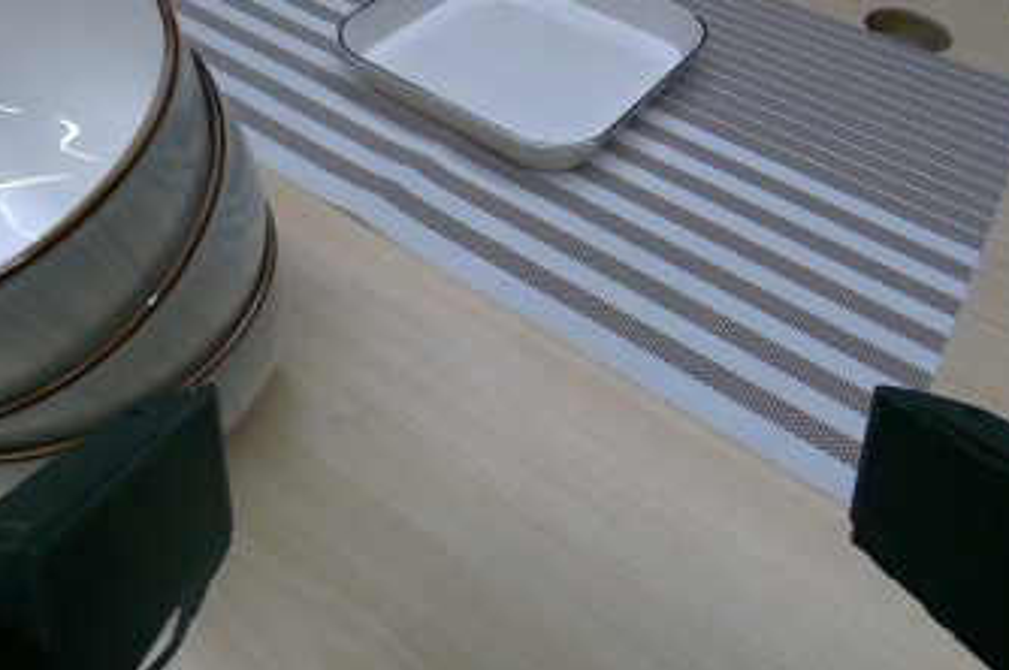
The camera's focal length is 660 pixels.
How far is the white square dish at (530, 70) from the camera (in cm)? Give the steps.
Actual span ≈ 14.8 cm
Opposite edges: (373, 84), (663, 84)
Span in pixels = 663 − 373 = 290 px
Depth = focal length × actual span / span in pixels = 660 × 14.8 / 290 = 33.7 cm
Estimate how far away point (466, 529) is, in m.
0.203
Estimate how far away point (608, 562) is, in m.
0.199
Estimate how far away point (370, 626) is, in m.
0.186
